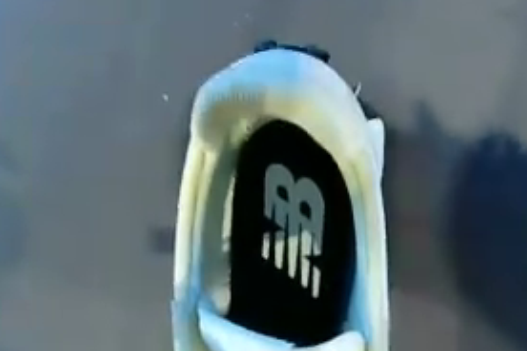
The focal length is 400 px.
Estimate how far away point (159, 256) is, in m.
0.23
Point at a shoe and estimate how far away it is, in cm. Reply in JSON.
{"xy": [279, 304], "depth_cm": 19.1}
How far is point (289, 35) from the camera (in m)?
0.21
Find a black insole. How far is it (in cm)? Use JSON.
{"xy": [291, 212], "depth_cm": 17.9}
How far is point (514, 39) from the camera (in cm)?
19.3
